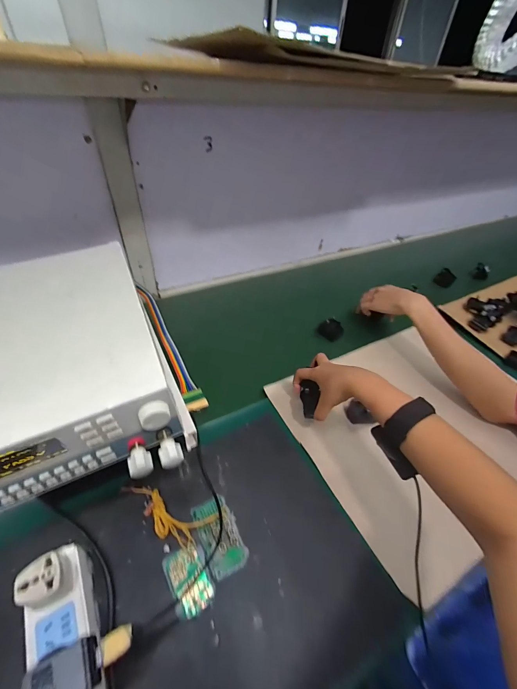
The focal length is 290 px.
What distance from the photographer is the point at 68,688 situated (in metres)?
0.226

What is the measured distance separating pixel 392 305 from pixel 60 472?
2.042ft

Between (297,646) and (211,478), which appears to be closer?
(297,646)

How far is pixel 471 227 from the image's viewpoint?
1293 mm

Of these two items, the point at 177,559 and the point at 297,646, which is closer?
the point at 297,646

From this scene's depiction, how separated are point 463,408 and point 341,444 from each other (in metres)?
0.271

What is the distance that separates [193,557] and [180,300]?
59.5 cm

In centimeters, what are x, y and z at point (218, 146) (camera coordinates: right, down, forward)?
(-8.4, -41.9, 62.2)

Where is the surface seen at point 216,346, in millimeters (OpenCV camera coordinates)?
(-119, 5, 830)

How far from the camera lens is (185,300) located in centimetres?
79.8

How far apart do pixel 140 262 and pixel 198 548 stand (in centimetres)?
58.7

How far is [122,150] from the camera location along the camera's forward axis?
21.59 inches

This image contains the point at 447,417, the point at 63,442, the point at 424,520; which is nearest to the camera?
the point at 63,442

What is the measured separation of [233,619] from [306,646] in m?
0.080

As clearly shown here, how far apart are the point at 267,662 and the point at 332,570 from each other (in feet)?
0.359

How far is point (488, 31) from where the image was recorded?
102.8 cm

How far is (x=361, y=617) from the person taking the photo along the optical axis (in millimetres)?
326

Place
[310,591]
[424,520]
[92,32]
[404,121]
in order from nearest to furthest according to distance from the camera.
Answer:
[310,591]
[424,520]
[92,32]
[404,121]

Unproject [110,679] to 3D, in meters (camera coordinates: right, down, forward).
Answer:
(-0.140, 0.315, 0.276)

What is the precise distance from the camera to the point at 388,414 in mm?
336

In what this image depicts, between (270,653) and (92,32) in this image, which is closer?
(270,653)

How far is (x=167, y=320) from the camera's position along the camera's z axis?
787mm

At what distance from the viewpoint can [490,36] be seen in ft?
3.373
